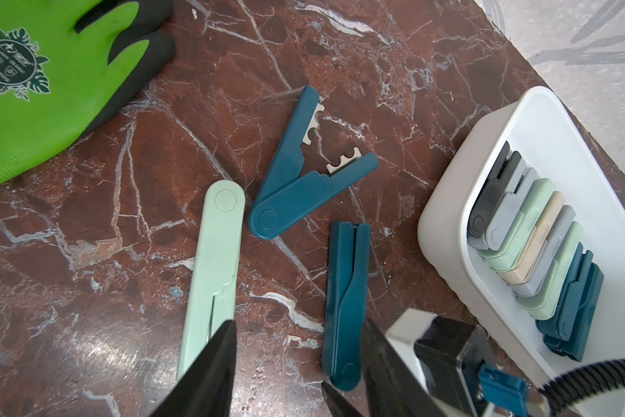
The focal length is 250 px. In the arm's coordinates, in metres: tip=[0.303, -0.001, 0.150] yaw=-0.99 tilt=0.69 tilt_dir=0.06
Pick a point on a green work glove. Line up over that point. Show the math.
Green work glove: at (30, 71)
Spot straight below the gripper: (239, 271)
Error right in the picture ≈ -0.144 m
Error up in the picture ≈ 0.135 m
Picture right, in the arm's axes = (cos(yaw), sin(yaw)) = (cos(-0.99), sin(-0.99)) = (0.549, -0.836)
Picture up, in the arm's axes = (-sin(yaw), cos(yaw)) = (0.836, 0.549)
Move = error right × picture right + error up × picture up = -0.144 × (0.549, -0.836) + 0.135 × (0.836, 0.549) = (0.034, 0.194) m
Goal = tip + move = (0.303, -0.001) + (0.034, 0.194) = (0.337, 0.193) m
Distance to move = √(0.034² + 0.194²) = 0.197 m
Lined up before moving (within 0.02 m)? 0.197 ≥ 0.02, so no
